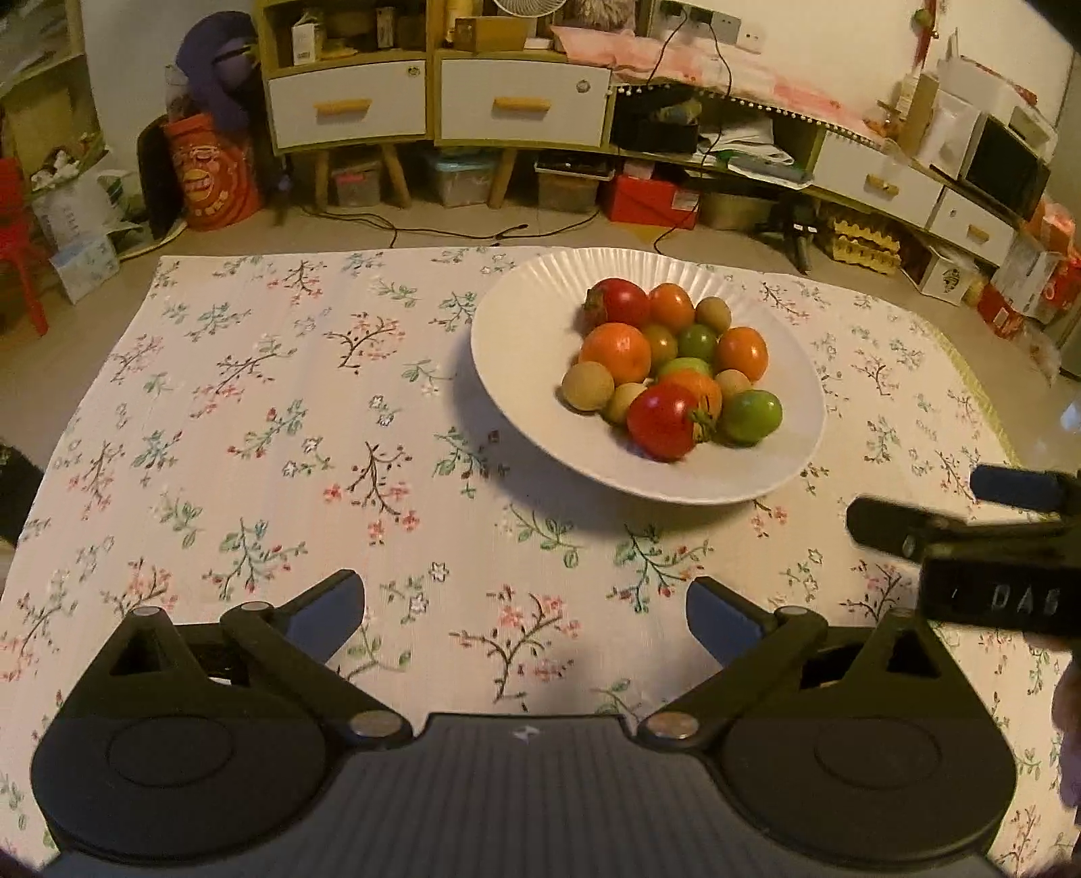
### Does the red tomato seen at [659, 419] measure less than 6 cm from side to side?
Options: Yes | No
Yes

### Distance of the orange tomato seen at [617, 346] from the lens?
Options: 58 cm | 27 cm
27 cm

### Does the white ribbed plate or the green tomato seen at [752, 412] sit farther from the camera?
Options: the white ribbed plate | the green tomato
the white ribbed plate

